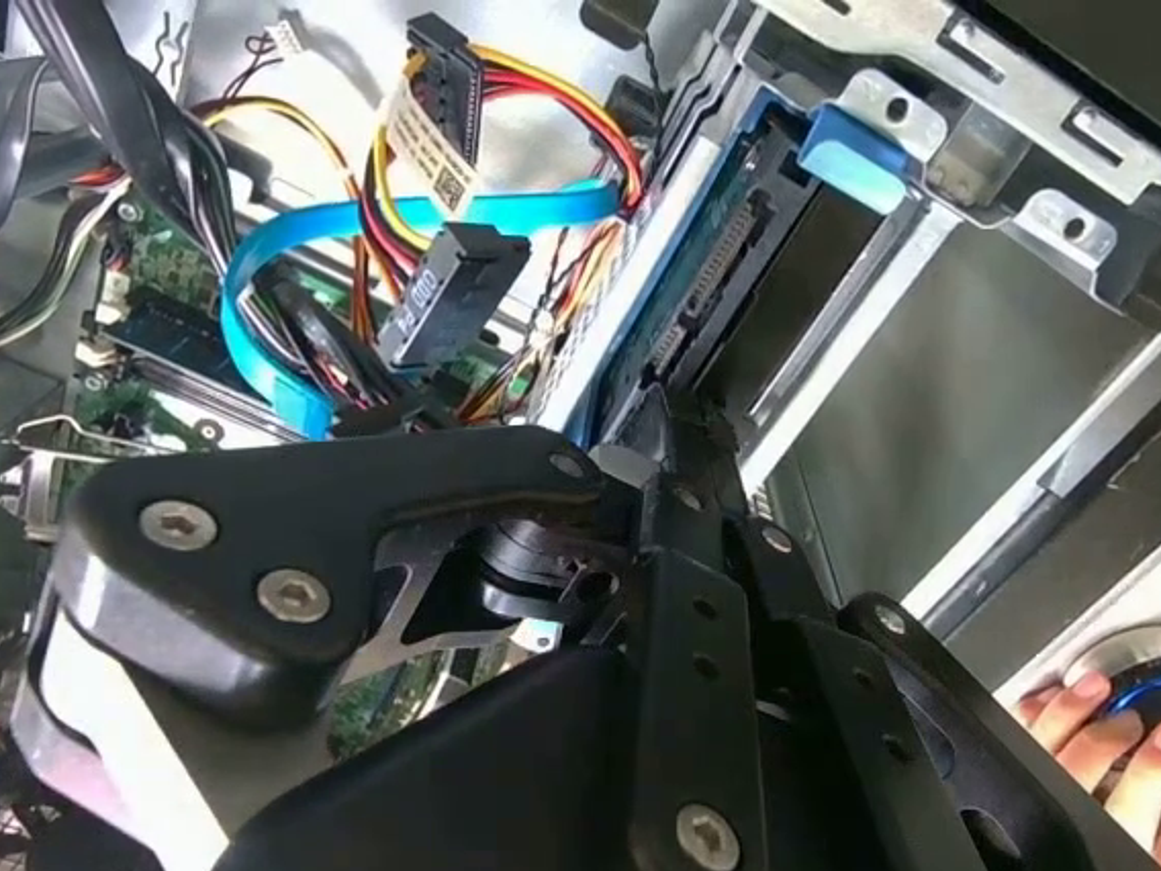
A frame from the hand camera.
### Length of the black connector at (471,266) in cm?
2.4 cm

### Compute the depth of the black connector at (471,266) in camera coordinates. Use cm.
11.0 cm

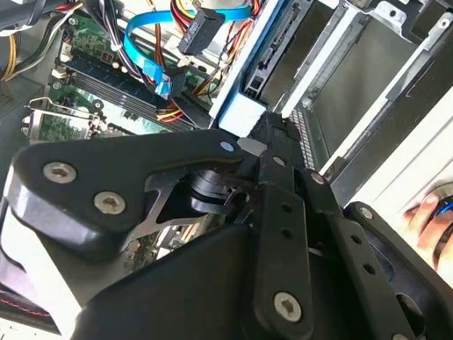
### Compute the depth of the black connector at (208,21) in camera coordinates. Use cm.
16.0 cm

